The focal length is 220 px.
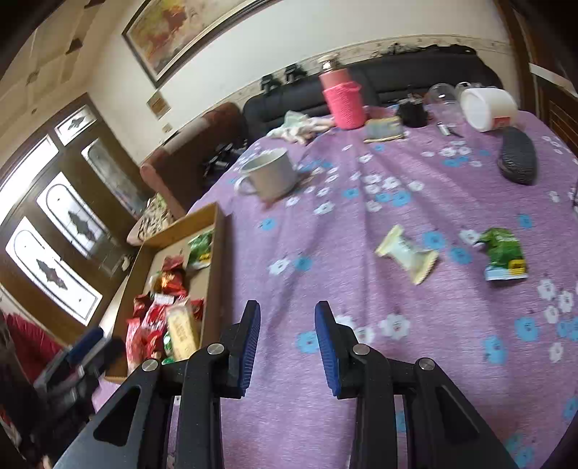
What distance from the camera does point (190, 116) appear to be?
1.845 metres

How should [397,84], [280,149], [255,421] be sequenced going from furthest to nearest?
[397,84] > [280,149] > [255,421]

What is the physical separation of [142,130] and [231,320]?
10.072ft

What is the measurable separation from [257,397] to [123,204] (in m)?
3.386

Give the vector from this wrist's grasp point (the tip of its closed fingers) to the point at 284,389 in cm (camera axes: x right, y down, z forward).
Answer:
(-0.2, 8.4, 3.3)

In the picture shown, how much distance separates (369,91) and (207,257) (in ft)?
4.335

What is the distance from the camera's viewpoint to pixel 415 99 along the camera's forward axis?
12.36 inches

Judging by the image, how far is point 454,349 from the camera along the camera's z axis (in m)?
0.119

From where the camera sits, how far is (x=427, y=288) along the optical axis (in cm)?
16.3

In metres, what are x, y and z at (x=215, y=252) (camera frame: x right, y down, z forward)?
(-0.096, 0.005, 0.294)

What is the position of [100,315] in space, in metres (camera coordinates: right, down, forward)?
(-2.515, 0.910, 2.127)

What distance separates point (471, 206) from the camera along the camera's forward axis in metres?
0.183

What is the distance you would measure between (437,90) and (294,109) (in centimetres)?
118.5

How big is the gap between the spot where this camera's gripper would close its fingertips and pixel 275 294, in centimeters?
10.9

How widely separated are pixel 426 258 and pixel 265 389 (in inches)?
7.26

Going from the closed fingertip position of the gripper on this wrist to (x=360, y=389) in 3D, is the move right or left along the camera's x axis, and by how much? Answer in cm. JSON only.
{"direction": "right", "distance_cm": 2.4}

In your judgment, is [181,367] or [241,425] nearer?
[181,367]

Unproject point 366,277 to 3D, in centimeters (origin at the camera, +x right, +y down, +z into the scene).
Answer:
(7.6, 2.7, 19.8)

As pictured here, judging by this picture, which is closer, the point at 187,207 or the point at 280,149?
the point at 280,149

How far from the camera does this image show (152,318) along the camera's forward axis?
0.867 feet

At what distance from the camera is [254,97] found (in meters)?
1.405

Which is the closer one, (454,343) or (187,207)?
(454,343)

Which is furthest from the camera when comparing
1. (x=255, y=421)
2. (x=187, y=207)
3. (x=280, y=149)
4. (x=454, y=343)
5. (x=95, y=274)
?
(x=95, y=274)

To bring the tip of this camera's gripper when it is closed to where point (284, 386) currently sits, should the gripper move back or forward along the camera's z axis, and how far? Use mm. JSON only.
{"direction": "forward", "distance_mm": 35}

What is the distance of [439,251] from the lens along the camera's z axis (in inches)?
6.84

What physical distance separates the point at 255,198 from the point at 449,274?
1.083ft

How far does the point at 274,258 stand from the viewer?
27.5 cm
